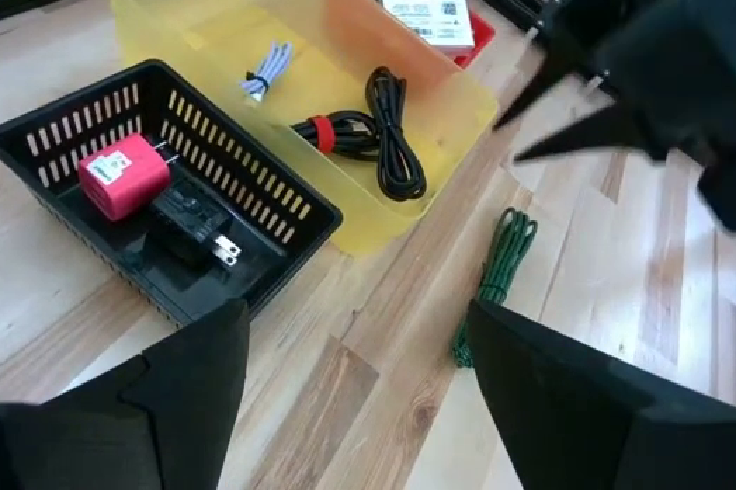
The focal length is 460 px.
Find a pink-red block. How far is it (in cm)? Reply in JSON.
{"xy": [121, 180], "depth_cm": 25.3}
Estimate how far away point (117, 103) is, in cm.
27.0
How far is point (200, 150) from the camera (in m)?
0.30
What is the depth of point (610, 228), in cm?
46.2
